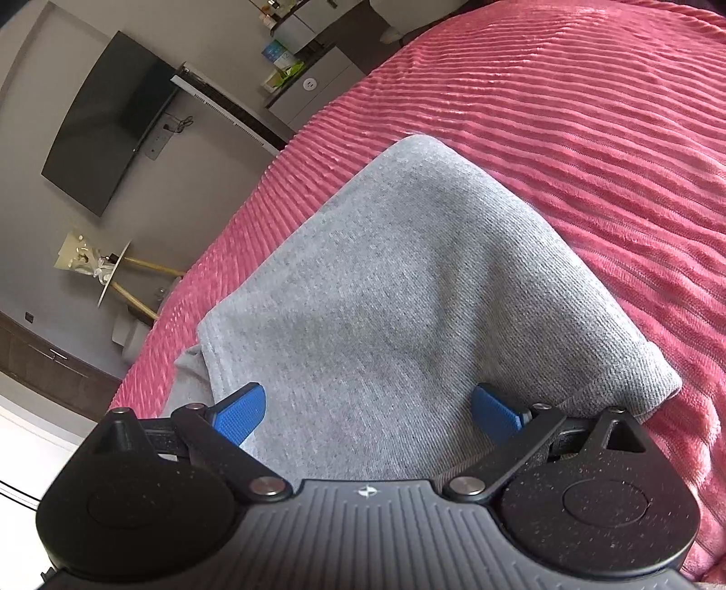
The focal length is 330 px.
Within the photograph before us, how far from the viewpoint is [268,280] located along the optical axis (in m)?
0.290

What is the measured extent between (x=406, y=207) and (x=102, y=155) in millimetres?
2069

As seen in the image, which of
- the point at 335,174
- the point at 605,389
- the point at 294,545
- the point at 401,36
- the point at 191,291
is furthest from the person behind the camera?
the point at 401,36

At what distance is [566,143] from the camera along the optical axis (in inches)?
7.52

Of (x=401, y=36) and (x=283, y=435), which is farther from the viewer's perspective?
(x=401, y=36)

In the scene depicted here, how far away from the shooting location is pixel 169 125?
4.755 ft

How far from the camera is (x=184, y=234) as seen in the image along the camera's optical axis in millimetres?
1891

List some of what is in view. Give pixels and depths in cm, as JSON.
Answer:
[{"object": "dark television", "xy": [109, 123], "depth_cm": 127.3}]

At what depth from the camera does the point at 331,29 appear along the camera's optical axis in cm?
107.0

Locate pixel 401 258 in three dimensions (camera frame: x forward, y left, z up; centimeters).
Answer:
(19.4, -2.1, 2.8)

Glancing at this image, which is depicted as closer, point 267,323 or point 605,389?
point 605,389

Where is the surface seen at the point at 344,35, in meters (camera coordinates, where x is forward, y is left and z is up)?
(1.103, 0.090, 1.144)

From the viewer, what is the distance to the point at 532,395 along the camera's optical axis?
0.123m

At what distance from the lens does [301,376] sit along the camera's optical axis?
8.54 inches

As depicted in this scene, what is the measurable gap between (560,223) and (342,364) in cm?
15.5

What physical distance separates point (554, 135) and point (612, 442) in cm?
21.9

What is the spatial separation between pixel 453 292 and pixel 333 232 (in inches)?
5.10

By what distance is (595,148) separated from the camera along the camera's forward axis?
0.567 feet
